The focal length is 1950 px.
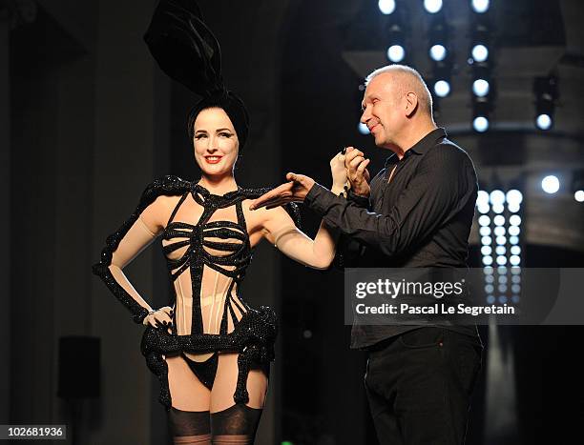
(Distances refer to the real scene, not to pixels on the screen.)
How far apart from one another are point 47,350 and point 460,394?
22.7ft

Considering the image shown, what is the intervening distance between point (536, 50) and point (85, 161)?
3.42 meters

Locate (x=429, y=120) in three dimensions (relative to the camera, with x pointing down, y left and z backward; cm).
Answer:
(-31, -41, -587)

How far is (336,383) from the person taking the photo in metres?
18.0

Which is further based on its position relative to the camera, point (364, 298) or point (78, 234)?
point (78, 234)

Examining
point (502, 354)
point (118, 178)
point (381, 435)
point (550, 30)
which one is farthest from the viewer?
point (502, 354)

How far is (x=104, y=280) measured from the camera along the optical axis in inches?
259

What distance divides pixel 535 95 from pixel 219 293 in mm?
7427

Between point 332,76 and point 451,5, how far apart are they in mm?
3922

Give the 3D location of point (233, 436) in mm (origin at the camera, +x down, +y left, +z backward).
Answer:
(652, 178, -5926)

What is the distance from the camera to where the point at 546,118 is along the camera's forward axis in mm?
13109

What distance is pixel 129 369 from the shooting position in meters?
11.2

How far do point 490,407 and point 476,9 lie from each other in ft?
14.4

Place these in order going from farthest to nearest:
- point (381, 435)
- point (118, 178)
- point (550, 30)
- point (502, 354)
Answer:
point (502, 354) > point (550, 30) > point (118, 178) > point (381, 435)

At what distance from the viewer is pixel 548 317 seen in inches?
527

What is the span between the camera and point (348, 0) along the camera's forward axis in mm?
14602

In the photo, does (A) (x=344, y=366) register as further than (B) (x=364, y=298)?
Yes

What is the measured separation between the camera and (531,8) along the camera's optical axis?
44.6ft

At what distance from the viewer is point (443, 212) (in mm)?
5477

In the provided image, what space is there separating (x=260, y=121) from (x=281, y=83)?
292 cm

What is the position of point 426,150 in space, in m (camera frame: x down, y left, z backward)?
(-0.21, -0.39, -5.70)

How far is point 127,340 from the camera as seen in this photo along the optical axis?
444 inches
